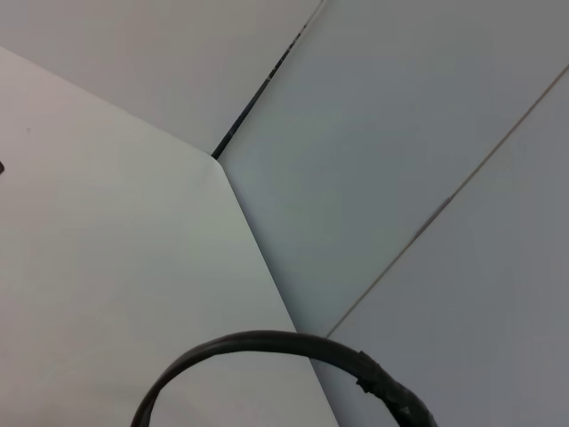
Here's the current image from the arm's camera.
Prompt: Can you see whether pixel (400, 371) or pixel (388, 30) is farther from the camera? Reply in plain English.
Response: Comparing how far pixel (400, 371) and pixel (388, 30) are from the camera, the farther is pixel (388, 30).

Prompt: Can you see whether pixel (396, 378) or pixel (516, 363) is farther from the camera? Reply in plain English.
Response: Comparing how far pixel (396, 378) and pixel (516, 363) are from the camera, the farther is pixel (396, 378).

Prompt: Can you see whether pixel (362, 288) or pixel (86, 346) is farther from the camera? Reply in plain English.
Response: Comparing how far pixel (362, 288) and pixel (86, 346) are from the camera, the farther is pixel (362, 288).

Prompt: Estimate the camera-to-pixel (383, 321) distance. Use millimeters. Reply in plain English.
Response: From the viewpoint of this photo, pixel (383, 321) is 495 mm away.

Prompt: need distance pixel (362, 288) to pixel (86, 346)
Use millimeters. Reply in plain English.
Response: The segment joining pixel (362, 288) and pixel (86, 346) has a length of 267 mm.

